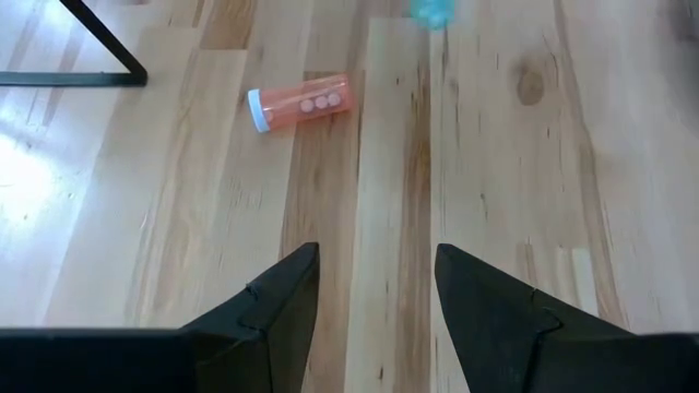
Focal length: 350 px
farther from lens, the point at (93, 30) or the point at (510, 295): point at (93, 30)
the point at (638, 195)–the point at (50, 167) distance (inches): 15
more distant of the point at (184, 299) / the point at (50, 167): point at (50, 167)
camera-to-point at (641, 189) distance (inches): 8
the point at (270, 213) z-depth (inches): 8
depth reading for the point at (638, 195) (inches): 8
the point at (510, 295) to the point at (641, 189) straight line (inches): 8
